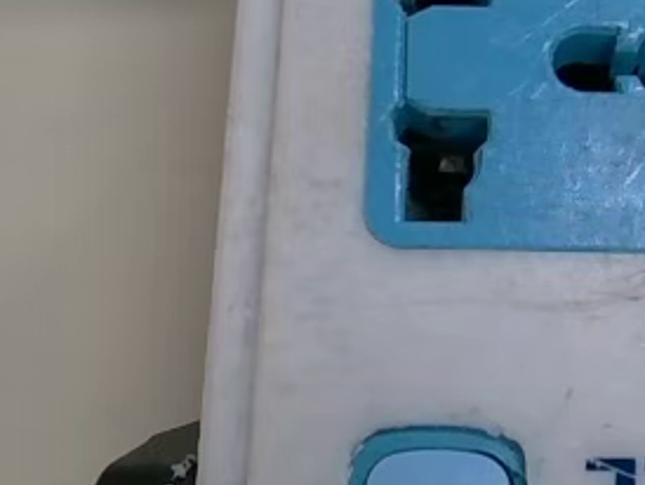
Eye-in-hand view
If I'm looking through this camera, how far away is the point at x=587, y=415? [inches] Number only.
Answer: 2.7
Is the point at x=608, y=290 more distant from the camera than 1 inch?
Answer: yes
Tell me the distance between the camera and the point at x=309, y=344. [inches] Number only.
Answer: 2.9
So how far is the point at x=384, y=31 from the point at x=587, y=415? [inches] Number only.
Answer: 1.5
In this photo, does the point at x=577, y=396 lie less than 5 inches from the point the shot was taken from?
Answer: yes
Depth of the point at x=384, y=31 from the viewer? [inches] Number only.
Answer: 3.2
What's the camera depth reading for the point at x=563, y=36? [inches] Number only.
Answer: 3.2
